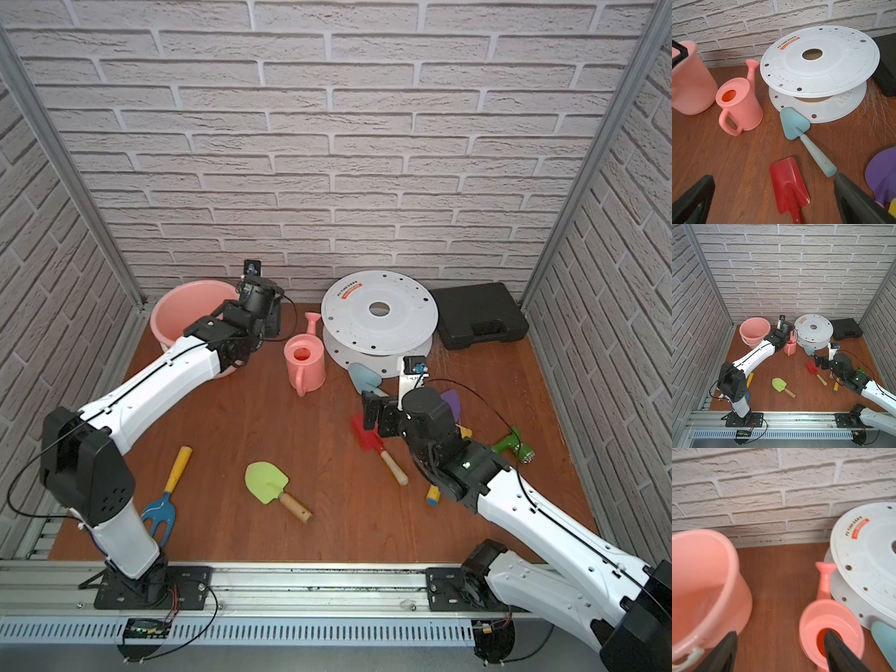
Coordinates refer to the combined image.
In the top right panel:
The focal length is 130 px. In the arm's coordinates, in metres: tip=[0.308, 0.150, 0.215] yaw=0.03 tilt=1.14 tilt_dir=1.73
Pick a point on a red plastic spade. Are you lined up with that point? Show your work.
Red plastic spade: at (788, 186)
Where the gripper would land, going straight down: (801, 202)
Gap right in the image: about -0.024 m
Gap up in the image: about 0.028 m
Image right, in the arm's axes = (cos(yaw), sin(yaw)) = (cos(0.03), sin(0.03)) = (1.000, 0.030)
Image up, in the arm's axes = (-sin(yaw), cos(yaw)) = (-0.030, 1.000)
Move = gap right * image right + gap up * image up = -0.024 * (1.000, 0.030) + 0.028 * (-0.030, 1.000) = (-0.025, 0.027) m
New position = tip + move = (0.308, 0.150) + (-0.025, 0.027) = (0.283, 0.177) m
Distance to move = sqrt((-0.025)^2 + 0.027^2) = 0.037 m
Lined up (within 0.02 m)? 0.037 >= 0.02, so no
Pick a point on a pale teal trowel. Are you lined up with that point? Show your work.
Pale teal trowel: at (794, 123)
Where the gripper would land, going straight down: (801, 202)
Gap right in the image: about 0.001 m
Gap up in the image: about 0.165 m
Image right, in the arm's axes = (cos(yaw), sin(yaw)) = (cos(0.03), sin(0.03)) = (1.000, 0.030)
Image up, in the arm's axes = (-sin(yaw), cos(yaw)) = (-0.030, 1.000)
Move = gap right * image right + gap up * image up = 0.001 * (1.000, 0.030) + 0.165 * (-0.030, 1.000) = (-0.004, 0.165) m
New position = tip + move = (0.308, 0.150) + (-0.004, 0.165) = (0.304, 0.315) m
Distance to move = sqrt((-0.004)^2 + 0.165^2) = 0.165 m
Lined up (within 0.02 m)? 0.165 >= 0.02, so no
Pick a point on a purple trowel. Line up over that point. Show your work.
Purple trowel: at (891, 170)
Where the gripper would land, going straight down: (801, 202)
Gap right in the image: about 0.178 m
Gap up in the image: about 0.047 m
Image right, in the arm's axes = (cos(yaw), sin(yaw)) = (cos(0.03), sin(0.03)) = (1.000, 0.030)
Image up, in the arm's axes = (-sin(yaw), cos(yaw)) = (-0.030, 1.000)
Move = gap right * image right + gap up * image up = 0.178 * (1.000, 0.030) + 0.047 * (-0.030, 1.000) = (0.177, 0.052) m
New position = tip + move = (0.308, 0.150) + (0.177, 0.052) = (0.485, 0.202) m
Distance to move = sqrt(0.177^2 + 0.052^2) = 0.184 m
Lined up already (within 0.02 m)? 0.184 >= 0.02, so no
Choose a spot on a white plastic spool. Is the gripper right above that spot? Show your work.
White plastic spool: at (833, 63)
Where the gripper would land, going straight down: (801, 202)
Gap right in the image: about 0.119 m
Gap up in the image: about 0.257 m
Image right, in the arm's axes = (cos(yaw), sin(yaw)) = (cos(0.03), sin(0.03)) = (1.000, 0.030)
Image up, in the arm's axes = (-sin(yaw), cos(yaw)) = (-0.030, 1.000)
Move = gap right * image right + gap up * image up = 0.119 * (1.000, 0.030) + 0.257 * (-0.030, 1.000) = (0.111, 0.261) m
New position = tip + move = (0.308, 0.150) + (0.111, 0.261) = (0.419, 0.411) m
Distance to move = sqrt(0.111^2 + 0.261^2) = 0.284 m
Lined up (within 0.02 m)? 0.284 >= 0.02, so no
